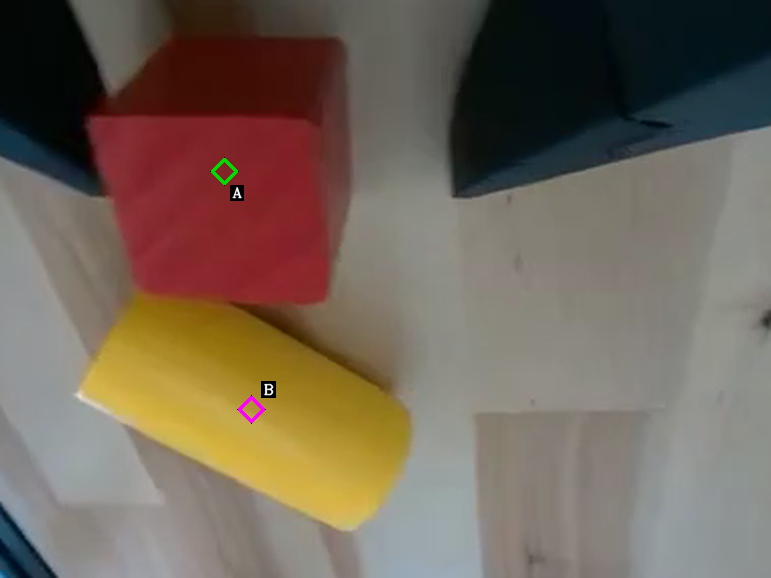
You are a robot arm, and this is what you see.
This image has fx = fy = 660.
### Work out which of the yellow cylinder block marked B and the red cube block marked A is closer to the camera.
The red cube block.

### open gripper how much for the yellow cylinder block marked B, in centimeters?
2.9 cm.

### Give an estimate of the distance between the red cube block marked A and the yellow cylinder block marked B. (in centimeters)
5.1 cm.

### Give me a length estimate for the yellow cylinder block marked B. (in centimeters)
6.0 cm.

